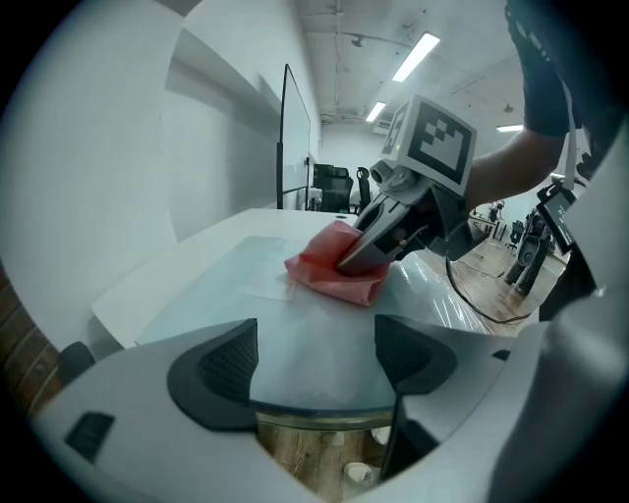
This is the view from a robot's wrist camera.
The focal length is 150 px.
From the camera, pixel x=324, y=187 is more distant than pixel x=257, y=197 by 127 cm.
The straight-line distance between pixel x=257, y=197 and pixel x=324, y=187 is 158 cm.
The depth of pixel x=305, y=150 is 152 cm.
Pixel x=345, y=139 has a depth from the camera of 419 cm.
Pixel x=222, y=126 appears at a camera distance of 61 cm.
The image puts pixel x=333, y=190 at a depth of 248 cm.
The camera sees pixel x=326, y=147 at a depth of 431 cm.
